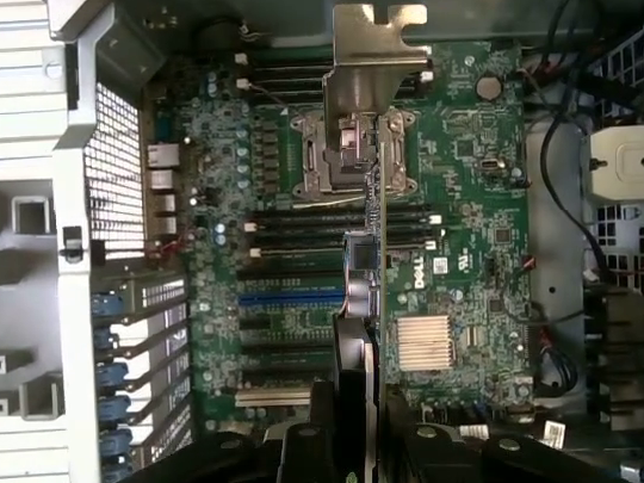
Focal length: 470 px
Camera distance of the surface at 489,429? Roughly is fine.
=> Roughly 341 millimetres
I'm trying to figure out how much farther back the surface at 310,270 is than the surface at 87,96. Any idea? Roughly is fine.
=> Roughly 130 millimetres
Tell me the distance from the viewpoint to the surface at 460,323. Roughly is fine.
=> Roughly 390 millimetres
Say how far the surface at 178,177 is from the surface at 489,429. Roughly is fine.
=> Roughly 307 millimetres
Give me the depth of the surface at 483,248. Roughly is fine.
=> Roughly 389 millimetres
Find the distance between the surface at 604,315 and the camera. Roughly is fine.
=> Roughly 322 millimetres
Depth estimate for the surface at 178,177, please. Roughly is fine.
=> Roughly 379 millimetres
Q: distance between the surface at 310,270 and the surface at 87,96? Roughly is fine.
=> Roughly 204 millimetres
